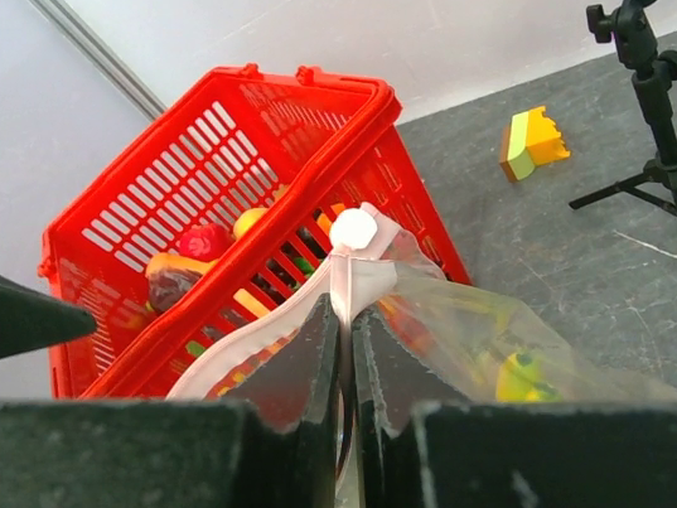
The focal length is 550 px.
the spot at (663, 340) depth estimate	398 mm
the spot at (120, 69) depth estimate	973 mm
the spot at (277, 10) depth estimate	797 mm
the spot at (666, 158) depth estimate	399 mm
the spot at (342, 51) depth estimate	811 mm
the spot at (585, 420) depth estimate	33 mm
